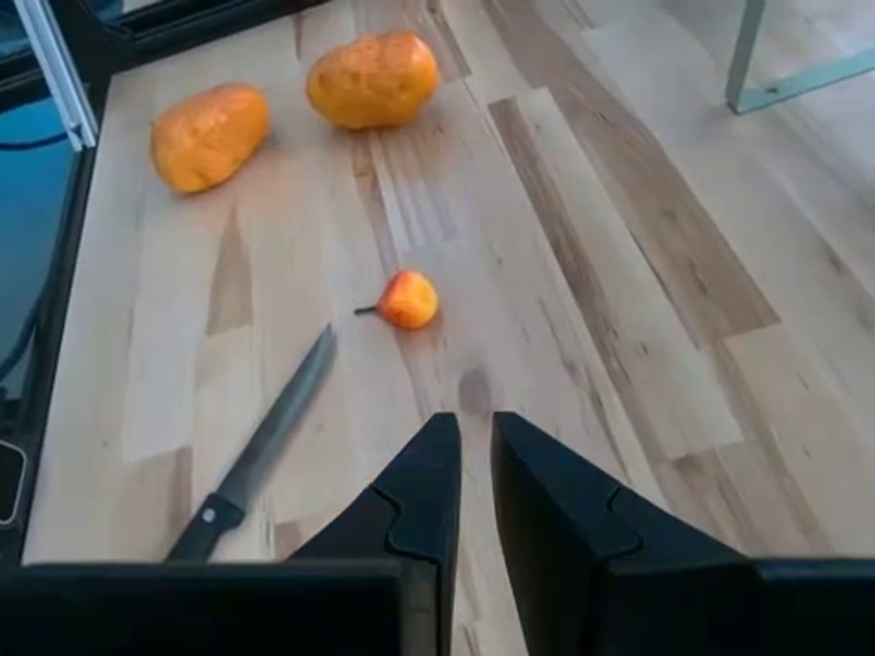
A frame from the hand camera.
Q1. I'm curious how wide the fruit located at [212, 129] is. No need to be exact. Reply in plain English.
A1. Something like 6 cm.

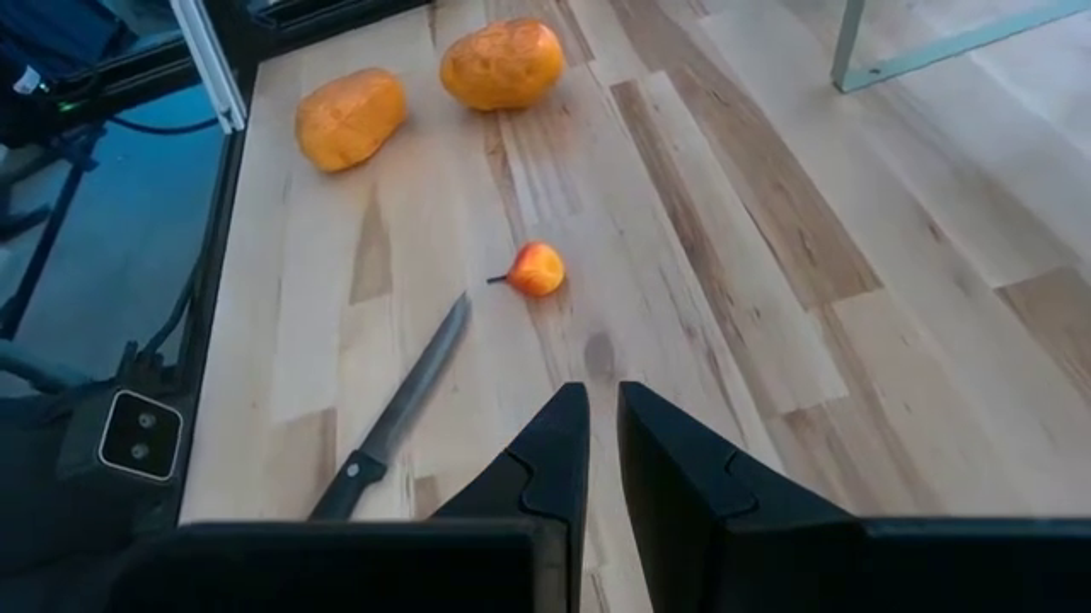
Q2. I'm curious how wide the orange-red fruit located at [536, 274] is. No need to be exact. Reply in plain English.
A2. Something like 3 cm.

